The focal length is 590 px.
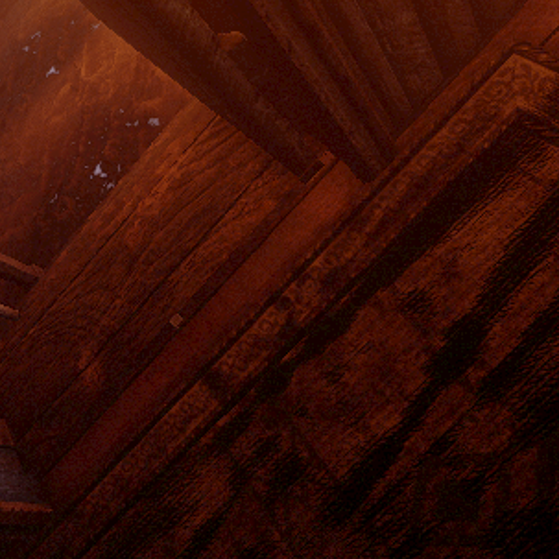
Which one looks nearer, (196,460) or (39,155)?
(196,460)

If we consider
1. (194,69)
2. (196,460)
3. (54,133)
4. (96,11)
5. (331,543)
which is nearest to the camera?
(194,69)

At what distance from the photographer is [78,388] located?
2037 mm

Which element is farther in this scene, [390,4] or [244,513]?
[244,513]

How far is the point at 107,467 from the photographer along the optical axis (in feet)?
6.30

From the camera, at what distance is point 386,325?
5.49ft

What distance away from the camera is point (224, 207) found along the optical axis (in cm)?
202

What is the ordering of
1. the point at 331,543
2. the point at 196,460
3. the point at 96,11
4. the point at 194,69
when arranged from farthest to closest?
the point at 96,11 → the point at 196,460 → the point at 331,543 → the point at 194,69

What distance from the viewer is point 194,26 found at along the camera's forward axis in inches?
52.5

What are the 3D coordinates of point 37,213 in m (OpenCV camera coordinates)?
(-1.78, -0.49, 4.07)

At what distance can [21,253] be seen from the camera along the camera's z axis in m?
4.01

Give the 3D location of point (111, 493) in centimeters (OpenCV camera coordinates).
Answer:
(-55, 68, 188)

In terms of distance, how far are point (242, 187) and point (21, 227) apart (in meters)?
2.75

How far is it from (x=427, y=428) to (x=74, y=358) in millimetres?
1228

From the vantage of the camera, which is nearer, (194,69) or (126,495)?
(194,69)

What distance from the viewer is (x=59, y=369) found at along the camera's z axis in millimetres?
2110

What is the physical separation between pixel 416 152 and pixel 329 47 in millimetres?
531

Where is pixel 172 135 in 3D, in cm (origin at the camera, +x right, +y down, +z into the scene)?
(-57, -76, 299)

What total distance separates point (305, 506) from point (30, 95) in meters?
4.32

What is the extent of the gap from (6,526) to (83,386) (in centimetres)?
50

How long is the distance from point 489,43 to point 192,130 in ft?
3.81

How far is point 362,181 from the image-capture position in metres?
1.86

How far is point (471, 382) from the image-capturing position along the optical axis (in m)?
1.54
